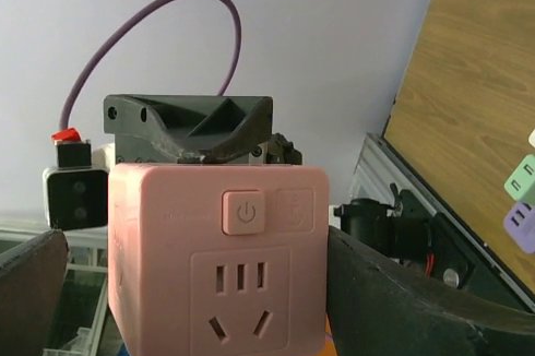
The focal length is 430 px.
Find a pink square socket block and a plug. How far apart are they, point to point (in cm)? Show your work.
Pink square socket block: pixel (218, 246), depth ≈ 12.3 cm
Plug: pixel (528, 185), depth ≈ 37.4 cm
Offset across the image ≈ 28.1 cm
Depth offset = 37.4 − 12.3 = 25.1 cm
Distance = √(offset across the image² + depth offset²) = √(28.1² + 25.1²) = 37.7 cm
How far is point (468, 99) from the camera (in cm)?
57.3
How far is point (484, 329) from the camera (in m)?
0.061
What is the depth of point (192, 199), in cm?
12.0
